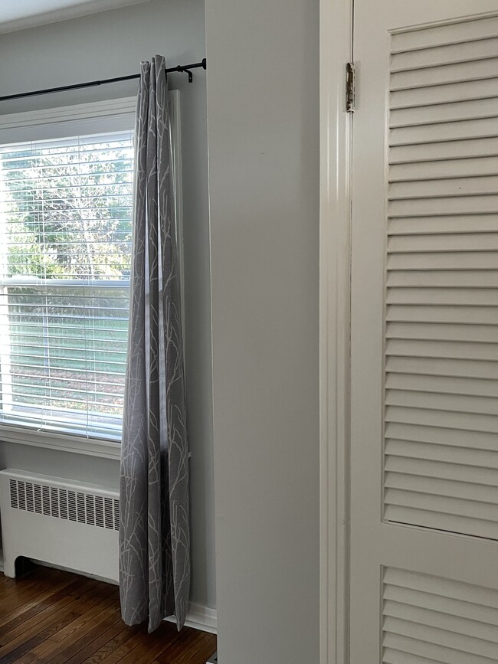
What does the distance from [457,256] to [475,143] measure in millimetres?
184

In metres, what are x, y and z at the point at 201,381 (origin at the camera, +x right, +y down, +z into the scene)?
(-0.20, 0.21, 2.56)

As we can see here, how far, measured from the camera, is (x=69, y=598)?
2863mm

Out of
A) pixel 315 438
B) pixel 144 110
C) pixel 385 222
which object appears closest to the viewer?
pixel 385 222

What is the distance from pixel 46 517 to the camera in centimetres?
295

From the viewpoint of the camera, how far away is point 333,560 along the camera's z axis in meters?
1.21

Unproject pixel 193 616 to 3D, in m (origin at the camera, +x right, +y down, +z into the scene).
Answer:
(-0.24, 1.22, 2.68)

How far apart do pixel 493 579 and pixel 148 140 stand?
1969 millimetres

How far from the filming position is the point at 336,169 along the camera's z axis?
44.6 inches

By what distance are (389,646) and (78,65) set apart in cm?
258

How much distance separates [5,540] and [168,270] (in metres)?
1.67

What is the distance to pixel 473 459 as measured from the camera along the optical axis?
3.47 feet

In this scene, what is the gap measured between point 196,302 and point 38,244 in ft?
3.05

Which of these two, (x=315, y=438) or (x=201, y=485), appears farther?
(x=201, y=485)

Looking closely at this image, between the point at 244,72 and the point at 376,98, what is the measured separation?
1.16 ft

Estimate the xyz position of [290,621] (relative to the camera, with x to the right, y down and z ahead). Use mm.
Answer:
(92, 639, 1371)

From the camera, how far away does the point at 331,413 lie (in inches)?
46.6

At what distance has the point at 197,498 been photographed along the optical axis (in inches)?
104

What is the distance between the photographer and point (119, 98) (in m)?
2.62

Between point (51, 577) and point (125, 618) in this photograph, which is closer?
point (125, 618)

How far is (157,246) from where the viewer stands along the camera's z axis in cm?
245

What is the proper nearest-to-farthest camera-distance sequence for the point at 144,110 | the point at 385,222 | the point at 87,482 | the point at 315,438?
the point at 385,222 < the point at 315,438 < the point at 144,110 < the point at 87,482

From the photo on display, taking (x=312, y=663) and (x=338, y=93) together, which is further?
(x=312, y=663)
